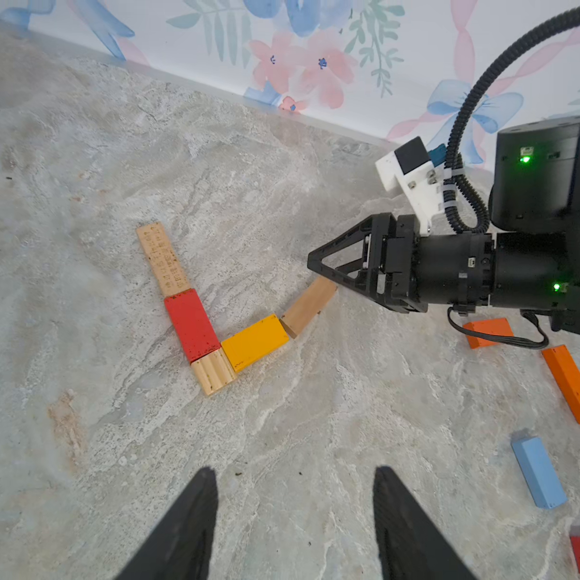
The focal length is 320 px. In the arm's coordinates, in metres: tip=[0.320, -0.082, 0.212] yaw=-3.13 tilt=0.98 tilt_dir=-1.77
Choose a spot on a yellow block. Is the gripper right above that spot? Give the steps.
Yellow block: pixel (254, 341)
Where the gripper would land: (225, 477)
Offset right in the image ≈ 0.014 m
Offset up in the image ≈ 0.105 m
Image right, in the arm's axes = (cos(yaw), sin(yaw)) = (cos(-3.13), sin(-3.13)) = (-1.000, -0.012)
Image up, in the arm's axes = (-sin(yaw), cos(yaw)) = (0.012, -1.000)
Move = offset right × image right + offset up × image up = 0.014 × (-1.000, -0.012) + 0.105 × (0.012, -1.000) = (-0.013, -0.105) m
Goal = tip + move = (0.320, -0.082) + (-0.013, -0.105) = (0.307, -0.187) m
Length of the move = √((-0.013)² + (-0.105)²) = 0.106 m
Lined up (within 0.02 m)? 0.106 ≥ 0.02, so no
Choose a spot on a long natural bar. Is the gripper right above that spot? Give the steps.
Long natural bar: pixel (164, 258)
Where the gripper would land: (225, 477)
Offset right in the image ≈ -0.077 m
Offset up in the image ≈ 0.172 m
Image right, in the arm's axes = (cos(yaw), sin(yaw)) = (cos(-3.13), sin(-3.13)) = (-1.000, -0.012)
Image up, in the arm's axes = (-sin(yaw), cos(yaw)) = (0.012, -1.000)
Move = offset right × image right + offset up × image up = -0.077 × (-1.000, -0.012) + 0.172 × (0.012, -1.000) = (0.079, -0.171) m
Goal = tip + move = (0.320, -0.082) + (0.079, -0.171) = (0.399, -0.253) m
Length of the move = √(0.079² + (-0.171)²) = 0.188 m
Lined up (within 0.02 m)? 0.188 ≥ 0.02, so no
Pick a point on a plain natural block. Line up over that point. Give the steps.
Plain natural block: pixel (309, 307)
Where the gripper would land: (225, 477)
Offset right in the image ≈ 0.070 m
Offset up in the image ≈ 0.146 m
Image right, in the arm's axes = (cos(yaw), sin(yaw)) = (cos(-3.13), sin(-3.13)) = (-1.000, -0.012)
Image up, in the arm's axes = (-sin(yaw), cos(yaw)) = (0.012, -1.000)
Move = offset right × image right + offset up × image up = 0.070 × (-1.000, -0.012) + 0.146 × (0.012, -1.000) = (-0.068, -0.147) m
Goal = tip + move = (0.320, -0.082) + (-0.068, -0.147) = (0.252, -0.229) m
Length of the move = √((-0.068)² + (-0.147)²) = 0.162 m
Already lined up (within 0.02 m)? 0.162 ≥ 0.02, so no
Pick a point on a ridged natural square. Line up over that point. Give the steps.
Ridged natural square: pixel (214, 372)
Where the gripper would land: (225, 477)
Offset right in the image ≈ -0.019 m
Offset up in the image ≈ 0.075 m
Image right, in the arm's axes = (cos(yaw), sin(yaw)) = (cos(-3.13), sin(-3.13)) = (-1.000, -0.012)
Image up, in the arm's axes = (-sin(yaw), cos(yaw)) = (0.012, -1.000)
Move = offset right × image right + offset up × image up = -0.019 × (-1.000, -0.012) + 0.075 × (0.012, -1.000) = (0.020, -0.075) m
Goal = tip + move = (0.320, -0.082) + (0.020, -0.075) = (0.340, -0.157) m
Length of the move = √(0.020² + (-0.075)²) = 0.078 m
Already lined up (within 0.02 m)? 0.078 ≥ 0.02, so no
